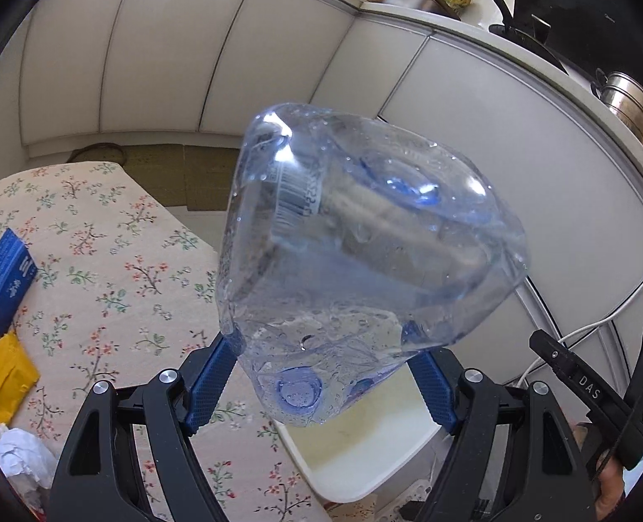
Input: depth of the spot at [262, 438]
Measure in millimetres.
Output: Around 190 mm.
Input: Tell me which of the spot at [449, 143] and the spot at [272, 95] is more distant from the lens.
Output: That's the spot at [272, 95].
Input: Are the camera and the spot at [153, 186] separated by more than 270 mm? (yes/no)
Output: Yes.
Input: Now find how far the spot at [272, 95] is from the spot at [262, 438]. Measure in millimetres.
Output: It comes to 995 mm.
Input: How far is the spot at [449, 143] to the spot at [191, 195]? Measure in millimetres.
Output: It's about 720 mm.
